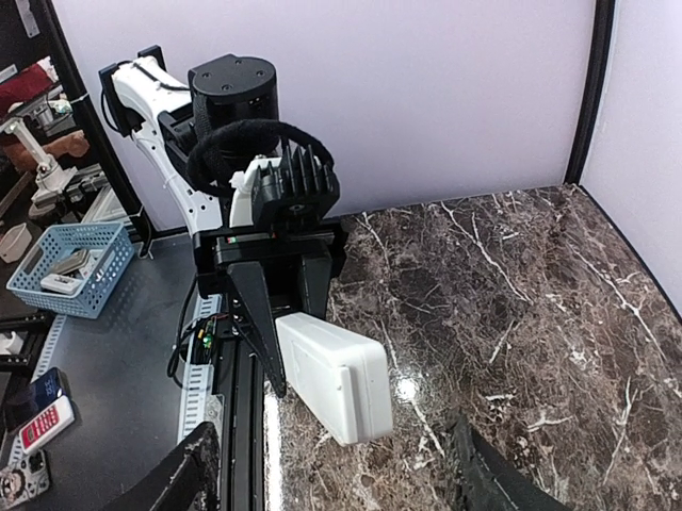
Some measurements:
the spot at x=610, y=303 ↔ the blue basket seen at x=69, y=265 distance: 1.083 m.
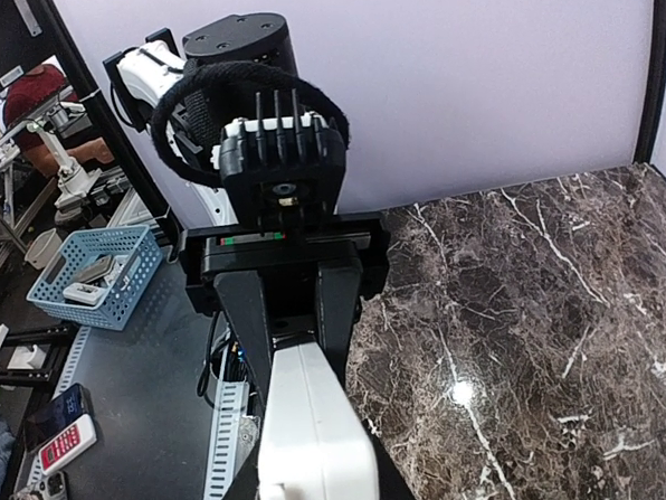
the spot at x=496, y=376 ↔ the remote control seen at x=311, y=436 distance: 0.422 m.
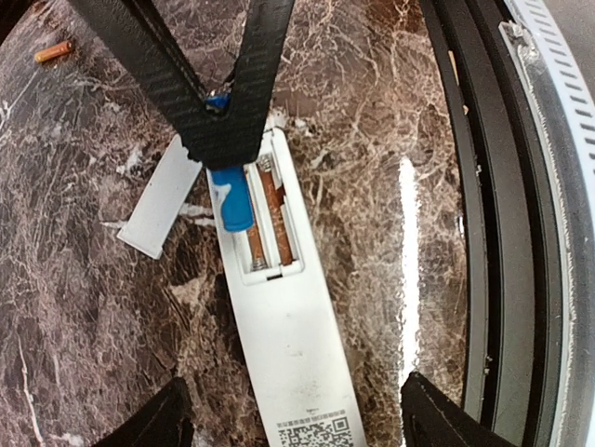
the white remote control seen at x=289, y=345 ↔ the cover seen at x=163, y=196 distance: 0.094 m.
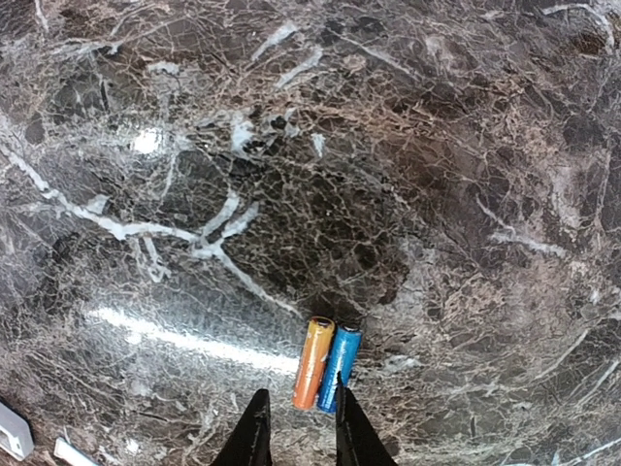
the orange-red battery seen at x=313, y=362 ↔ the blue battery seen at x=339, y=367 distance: 0.011 m.
